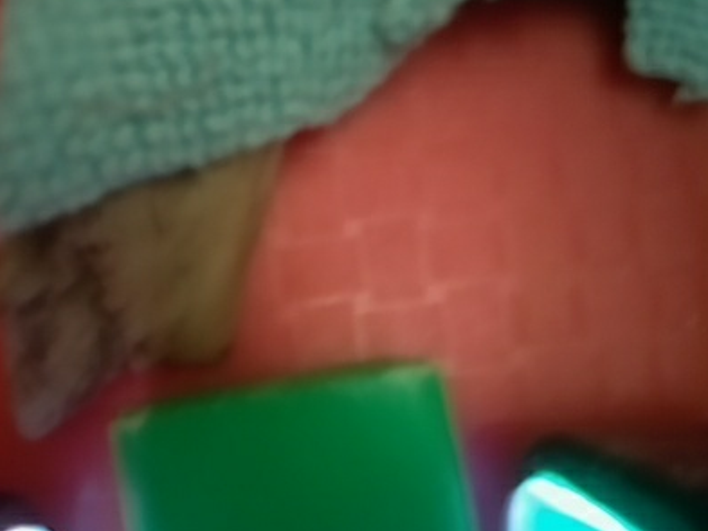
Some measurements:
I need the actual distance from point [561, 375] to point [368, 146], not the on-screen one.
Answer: Straight line: 3.9 centimetres.
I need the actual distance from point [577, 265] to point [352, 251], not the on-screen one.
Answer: Straight line: 3.0 centimetres.
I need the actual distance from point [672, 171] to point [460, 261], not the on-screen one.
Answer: Straight line: 3.2 centimetres.
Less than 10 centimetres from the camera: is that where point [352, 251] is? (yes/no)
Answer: yes
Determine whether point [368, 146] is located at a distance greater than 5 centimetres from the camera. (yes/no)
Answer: yes
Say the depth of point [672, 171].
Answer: Close to 8.5 centimetres.
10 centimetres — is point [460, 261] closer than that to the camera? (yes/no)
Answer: yes
